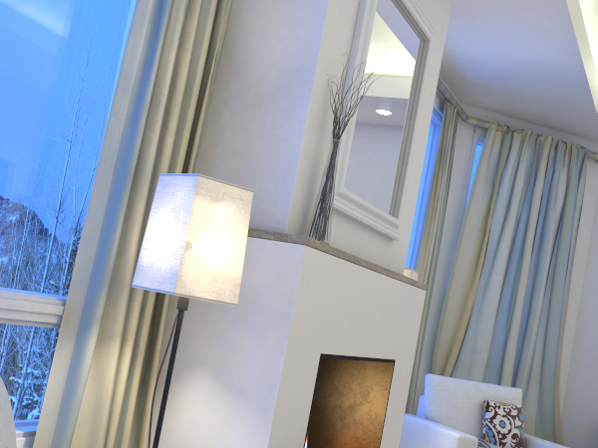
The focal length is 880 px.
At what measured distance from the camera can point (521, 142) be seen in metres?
6.05

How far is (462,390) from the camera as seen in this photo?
4.89 m

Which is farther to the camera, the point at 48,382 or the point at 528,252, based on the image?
the point at 528,252

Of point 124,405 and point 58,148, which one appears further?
point 124,405

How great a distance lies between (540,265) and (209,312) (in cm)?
380

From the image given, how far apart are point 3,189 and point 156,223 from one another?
401 mm

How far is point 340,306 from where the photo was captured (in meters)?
3.02

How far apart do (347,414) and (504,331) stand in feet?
8.28

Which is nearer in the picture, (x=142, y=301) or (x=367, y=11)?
(x=142, y=301)

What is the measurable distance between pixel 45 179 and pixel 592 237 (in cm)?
480

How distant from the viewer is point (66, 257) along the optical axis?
2.55m

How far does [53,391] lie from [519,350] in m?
4.23

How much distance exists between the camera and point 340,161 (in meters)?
3.05

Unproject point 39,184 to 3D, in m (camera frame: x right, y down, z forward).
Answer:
(-0.71, -0.11, 2.40)

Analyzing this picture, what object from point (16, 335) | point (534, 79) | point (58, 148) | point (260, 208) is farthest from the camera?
point (534, 79)

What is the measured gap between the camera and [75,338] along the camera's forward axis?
244 centimetres

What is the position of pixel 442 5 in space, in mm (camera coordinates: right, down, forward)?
(641, -979, 3988)

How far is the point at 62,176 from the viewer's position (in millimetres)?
2487

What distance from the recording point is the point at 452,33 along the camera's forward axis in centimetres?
470

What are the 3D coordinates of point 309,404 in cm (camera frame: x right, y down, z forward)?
(3, 59, 288)

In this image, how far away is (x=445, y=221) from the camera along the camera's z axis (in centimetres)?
593

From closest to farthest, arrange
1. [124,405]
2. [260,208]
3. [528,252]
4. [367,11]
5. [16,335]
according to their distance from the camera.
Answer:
[16,335] < [124,405] < [260,208] < [367,11] < [528,252]

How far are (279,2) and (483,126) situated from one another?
3312 mm
